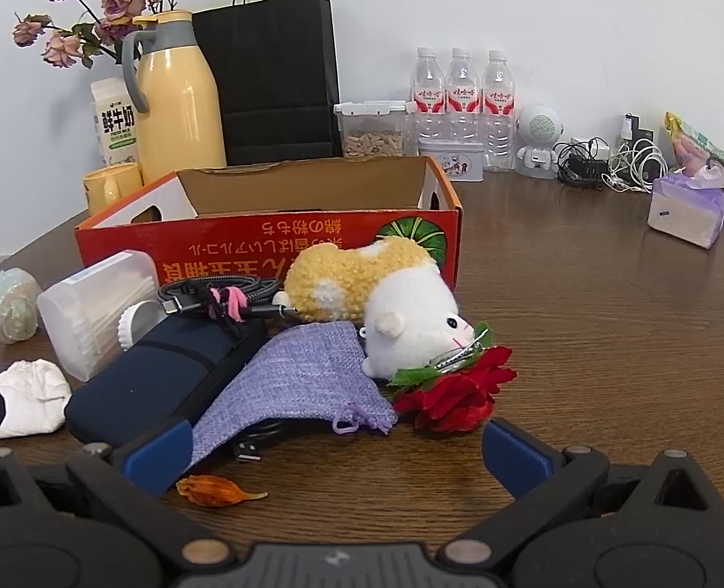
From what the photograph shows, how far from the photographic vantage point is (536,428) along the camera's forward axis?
218 mm

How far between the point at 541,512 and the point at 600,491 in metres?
0.02

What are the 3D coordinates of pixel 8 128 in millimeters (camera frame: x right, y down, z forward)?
(-916, -452, 836)

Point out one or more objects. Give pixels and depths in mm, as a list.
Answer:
- dried orange petal [219, 491]: 175 mm

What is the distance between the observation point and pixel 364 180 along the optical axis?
21.00 inches

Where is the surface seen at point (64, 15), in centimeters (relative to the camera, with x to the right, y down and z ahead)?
(-66.9, -65.8, 70.5)

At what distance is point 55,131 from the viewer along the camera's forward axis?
2.756 ft

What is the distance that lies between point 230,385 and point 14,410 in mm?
155

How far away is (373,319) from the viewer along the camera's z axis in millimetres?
248

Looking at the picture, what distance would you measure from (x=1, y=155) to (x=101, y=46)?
1.852ft

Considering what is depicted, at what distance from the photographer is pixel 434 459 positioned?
8.09 inches

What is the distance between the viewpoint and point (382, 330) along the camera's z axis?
8.88 inches

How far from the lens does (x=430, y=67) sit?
28.36 inches

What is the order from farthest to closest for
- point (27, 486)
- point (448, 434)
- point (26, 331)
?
point (26, 331) > point (448, 434) > point (27, 486)

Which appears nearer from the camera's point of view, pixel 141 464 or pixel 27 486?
pixel 27 486

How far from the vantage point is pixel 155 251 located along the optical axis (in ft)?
1.11

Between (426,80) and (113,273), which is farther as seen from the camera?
(426,80)

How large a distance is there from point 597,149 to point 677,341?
0.55 m
